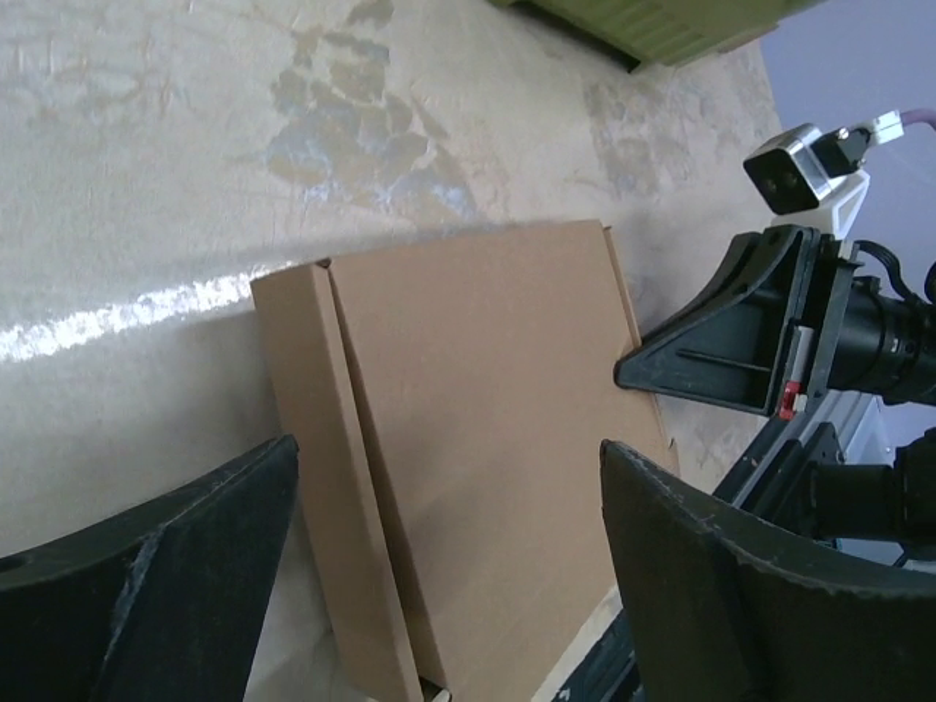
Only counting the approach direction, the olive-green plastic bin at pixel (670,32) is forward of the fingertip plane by 29 cm.
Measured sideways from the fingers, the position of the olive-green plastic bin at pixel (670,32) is 13 cm right.
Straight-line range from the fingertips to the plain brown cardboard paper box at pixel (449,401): 4 cm.
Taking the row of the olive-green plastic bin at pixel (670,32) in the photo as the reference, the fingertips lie below it.
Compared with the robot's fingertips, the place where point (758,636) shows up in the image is lower.
